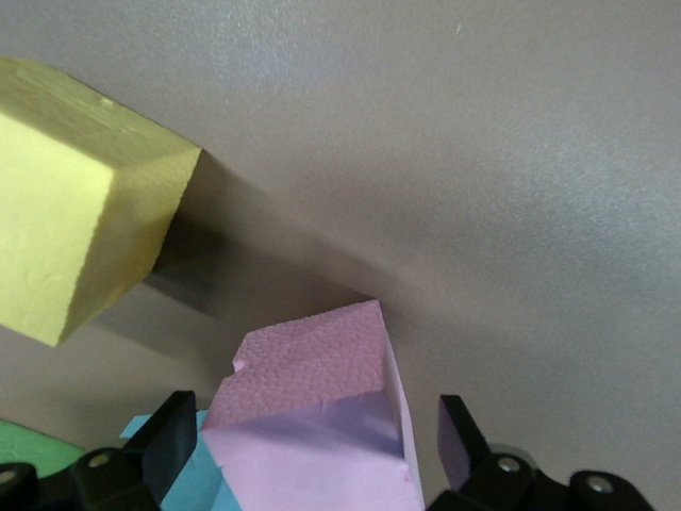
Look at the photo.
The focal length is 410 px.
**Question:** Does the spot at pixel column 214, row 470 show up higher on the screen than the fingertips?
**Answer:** No.

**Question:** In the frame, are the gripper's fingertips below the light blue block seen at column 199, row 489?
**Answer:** No.

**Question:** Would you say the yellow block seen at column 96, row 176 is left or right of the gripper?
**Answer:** Looks like left.

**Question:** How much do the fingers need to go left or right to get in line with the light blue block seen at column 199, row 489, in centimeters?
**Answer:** About 4.4 cm to the left, I think.

